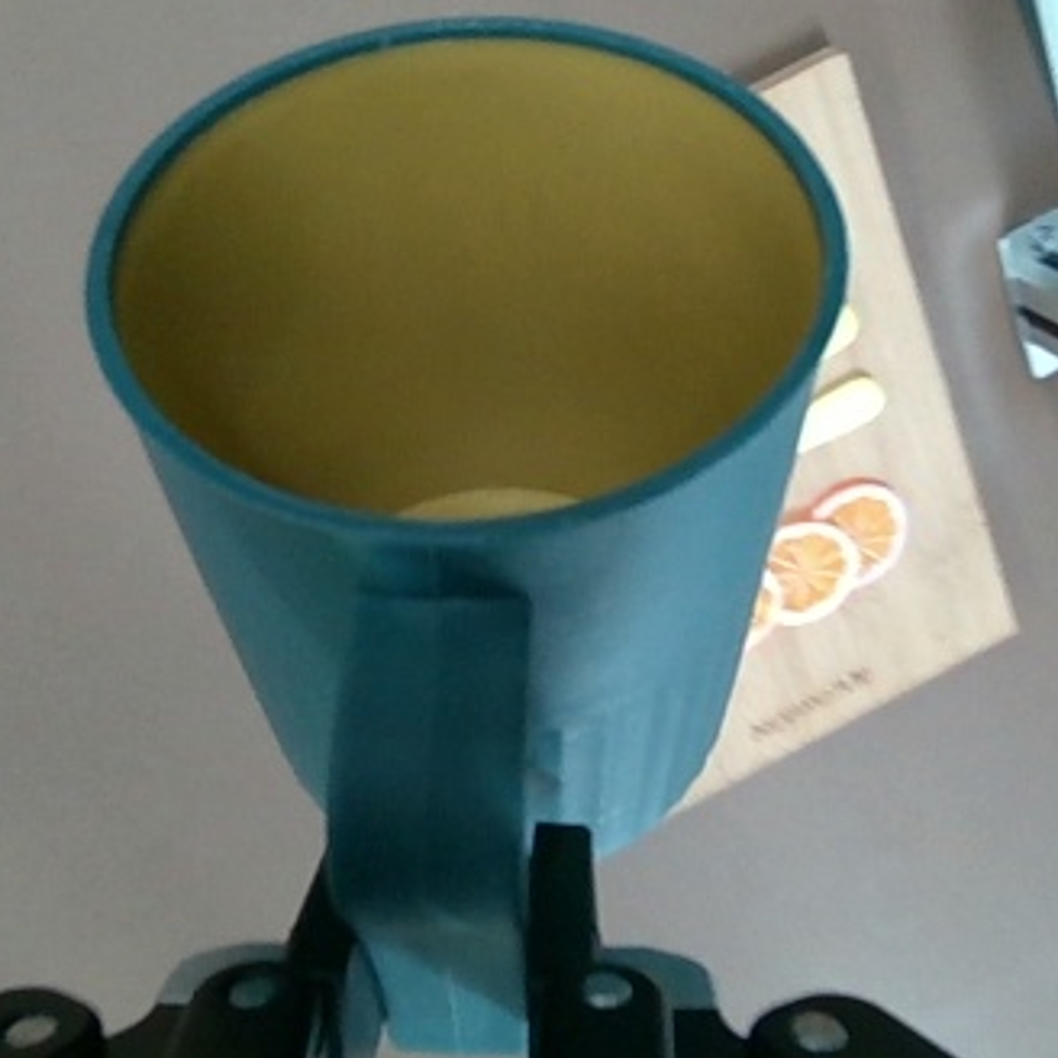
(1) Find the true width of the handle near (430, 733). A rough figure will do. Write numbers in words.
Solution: Eighteen millimetres.
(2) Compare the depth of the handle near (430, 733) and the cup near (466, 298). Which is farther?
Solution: The cup.
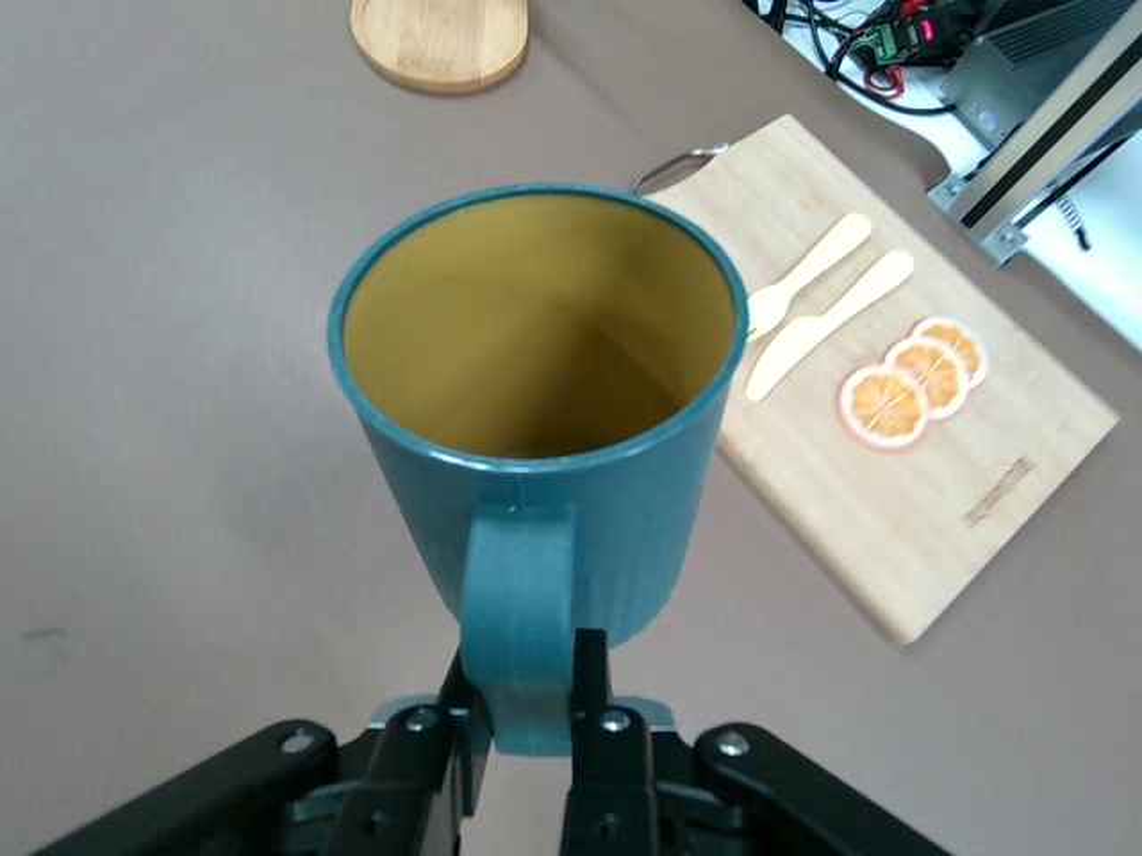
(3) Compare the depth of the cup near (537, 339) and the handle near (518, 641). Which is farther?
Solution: The cup.
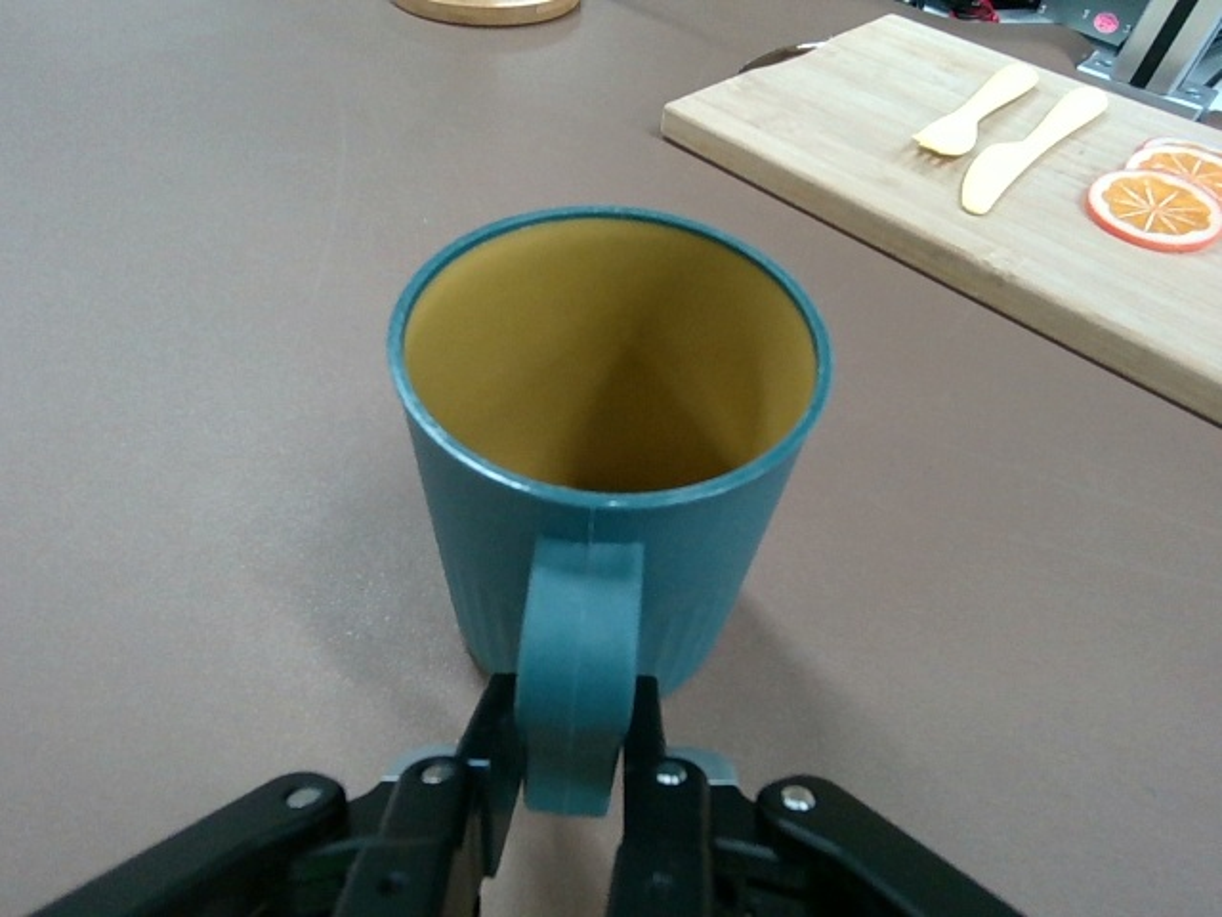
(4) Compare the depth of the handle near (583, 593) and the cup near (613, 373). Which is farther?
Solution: The cup.
